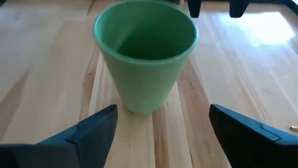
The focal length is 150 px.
Q: What three-part shift, in the hand's frame, reaches the cup at pixel (145, 65) in centimetres? Use a full sentence.
A: The displacement from the fingertips to the cup at pixel (145, 65) in the end-effector frame is 1.5 cm left, 3.1 cm up and 0.8 cm forward.
